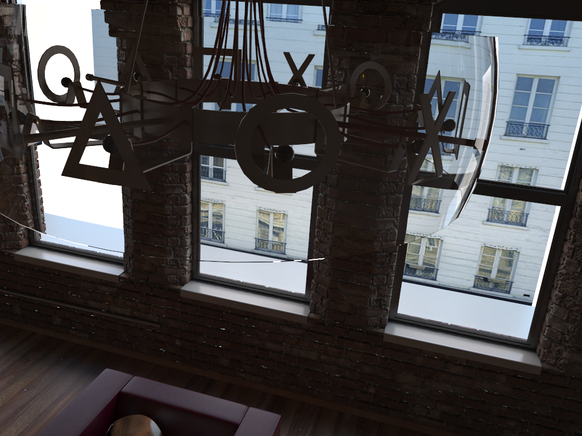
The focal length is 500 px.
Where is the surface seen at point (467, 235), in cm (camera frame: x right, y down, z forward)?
(109, 25, 312)

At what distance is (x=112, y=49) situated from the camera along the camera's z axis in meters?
0.45

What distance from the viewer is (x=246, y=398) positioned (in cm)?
360

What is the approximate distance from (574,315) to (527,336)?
1.21 ft

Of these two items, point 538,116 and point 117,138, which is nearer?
point 117,138

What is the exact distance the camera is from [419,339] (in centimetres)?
324

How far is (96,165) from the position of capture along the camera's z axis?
0.48 meters

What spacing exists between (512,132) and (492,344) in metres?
1.36

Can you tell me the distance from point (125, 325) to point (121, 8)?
7.59ft

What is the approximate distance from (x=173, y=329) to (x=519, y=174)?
2.62 meters

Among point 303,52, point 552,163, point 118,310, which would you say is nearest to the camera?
point 303,52

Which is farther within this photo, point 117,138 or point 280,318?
point 280,318

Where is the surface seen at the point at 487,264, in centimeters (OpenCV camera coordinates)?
(122, 43, 314)

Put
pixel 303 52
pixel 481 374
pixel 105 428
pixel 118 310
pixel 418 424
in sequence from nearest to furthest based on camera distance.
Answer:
pixel 303 52 < pixel 105 428 < pixel 481 374 < pixel 418 424 < pixel 118 310

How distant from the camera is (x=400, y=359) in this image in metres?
3.31

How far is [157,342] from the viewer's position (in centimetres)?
386

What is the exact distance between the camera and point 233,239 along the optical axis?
0.51 m

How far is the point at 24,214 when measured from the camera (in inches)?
22.0

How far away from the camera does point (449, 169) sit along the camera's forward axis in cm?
58

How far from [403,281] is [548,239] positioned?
91 centimetres

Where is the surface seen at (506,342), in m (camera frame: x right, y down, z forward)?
(1.38, 0.95, 3.23)

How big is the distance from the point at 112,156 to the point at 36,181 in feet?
0.35

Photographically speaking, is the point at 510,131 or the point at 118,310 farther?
the point at 118,310
